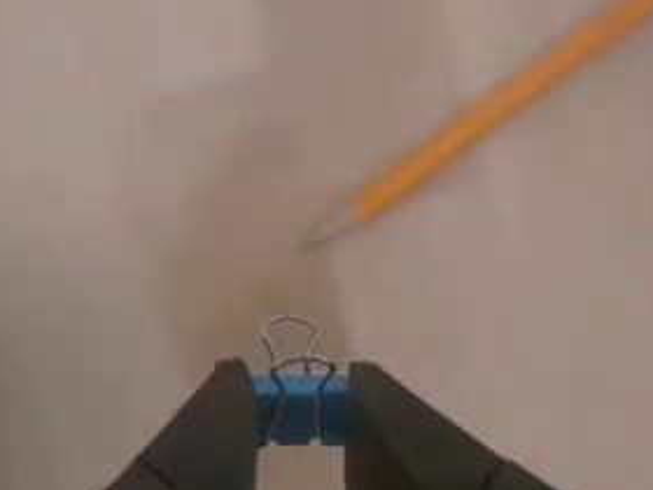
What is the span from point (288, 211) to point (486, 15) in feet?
0.240

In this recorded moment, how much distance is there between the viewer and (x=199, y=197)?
207 mm

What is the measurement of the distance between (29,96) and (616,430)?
0.188 m

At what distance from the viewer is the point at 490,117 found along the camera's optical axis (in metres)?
0.209

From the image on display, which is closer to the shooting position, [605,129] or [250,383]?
[250,383]

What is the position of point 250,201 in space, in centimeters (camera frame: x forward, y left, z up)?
(20.8, 2.2, 1.2)

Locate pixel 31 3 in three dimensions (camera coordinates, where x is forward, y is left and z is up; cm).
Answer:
(19.7, 8.0, 6.6)

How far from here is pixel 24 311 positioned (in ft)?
0.674

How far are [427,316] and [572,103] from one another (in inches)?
2.68

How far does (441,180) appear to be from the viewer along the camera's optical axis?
212 mm

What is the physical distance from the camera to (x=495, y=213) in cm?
21.4

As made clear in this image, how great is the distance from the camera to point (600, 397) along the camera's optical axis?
0.222 meters

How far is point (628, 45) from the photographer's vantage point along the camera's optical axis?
21.3cm

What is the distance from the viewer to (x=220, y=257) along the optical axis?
0.686ft

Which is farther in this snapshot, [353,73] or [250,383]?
[353,73]

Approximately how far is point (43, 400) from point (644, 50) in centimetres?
19.0

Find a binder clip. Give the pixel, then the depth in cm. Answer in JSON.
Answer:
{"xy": [299, 409], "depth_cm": 10.1}
